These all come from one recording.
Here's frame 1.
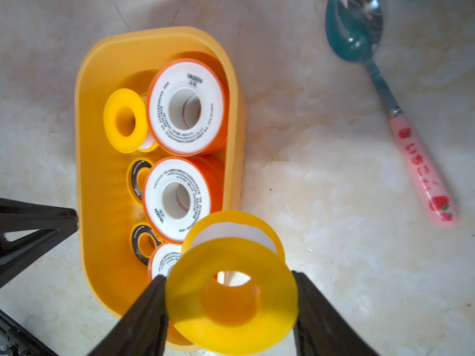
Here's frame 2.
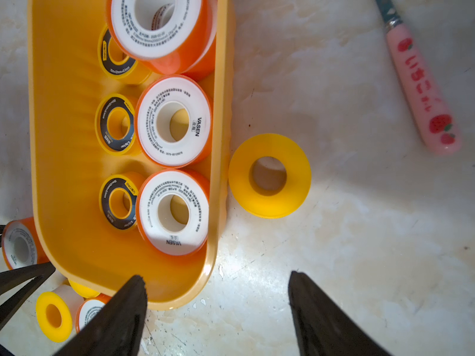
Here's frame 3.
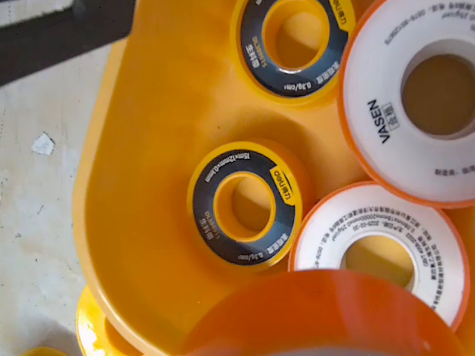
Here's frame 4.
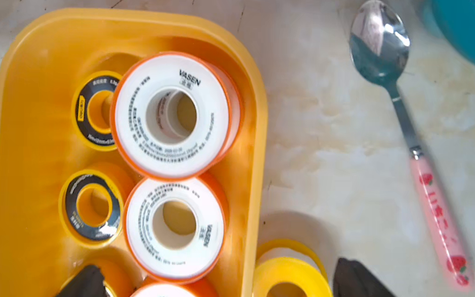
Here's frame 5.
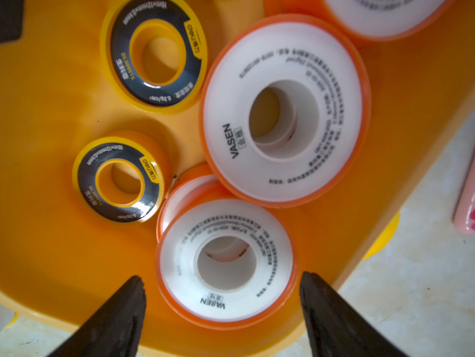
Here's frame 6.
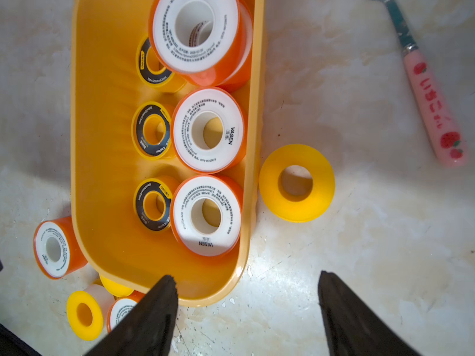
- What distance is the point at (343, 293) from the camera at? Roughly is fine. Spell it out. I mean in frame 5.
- nineteen centimetres
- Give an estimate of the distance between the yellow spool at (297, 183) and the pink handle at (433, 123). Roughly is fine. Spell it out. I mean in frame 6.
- ten centimetres
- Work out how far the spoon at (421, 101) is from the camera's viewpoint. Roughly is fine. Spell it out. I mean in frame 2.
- fourteen centimetres
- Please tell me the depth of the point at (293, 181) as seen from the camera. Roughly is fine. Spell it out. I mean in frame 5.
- nine centimetres
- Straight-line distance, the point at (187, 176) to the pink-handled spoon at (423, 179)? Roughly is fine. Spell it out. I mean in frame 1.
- eighteen centimetres
